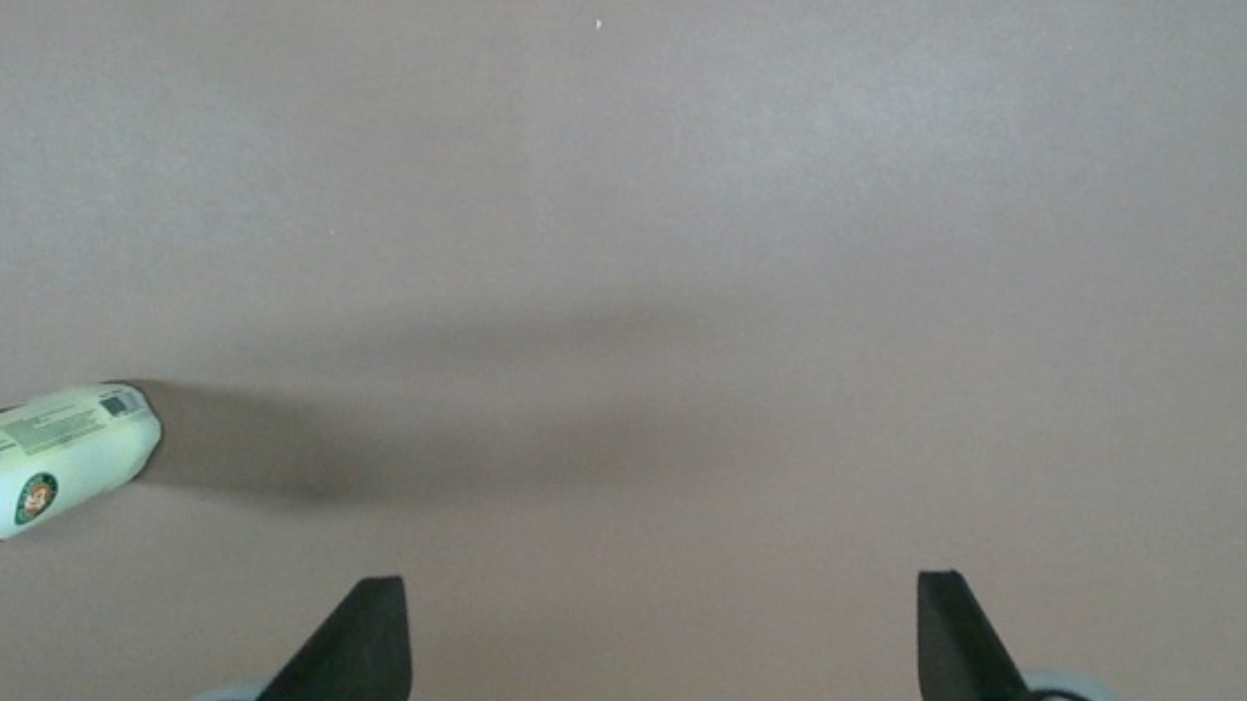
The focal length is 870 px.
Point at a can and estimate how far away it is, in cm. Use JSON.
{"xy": [65, 452], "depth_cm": 50.4}
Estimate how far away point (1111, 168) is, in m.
0.579
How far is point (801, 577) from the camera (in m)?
0.608
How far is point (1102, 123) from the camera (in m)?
0.577
